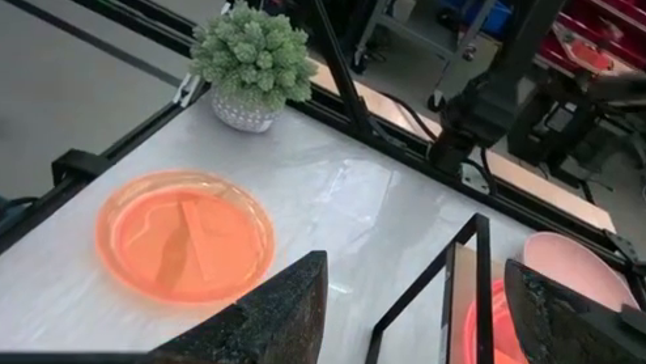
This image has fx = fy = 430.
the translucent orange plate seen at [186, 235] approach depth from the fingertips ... 26.1 cm
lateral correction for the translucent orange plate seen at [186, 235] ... Left
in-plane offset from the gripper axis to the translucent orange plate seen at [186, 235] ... Left: 18.1 cm; down: 11.9 cm
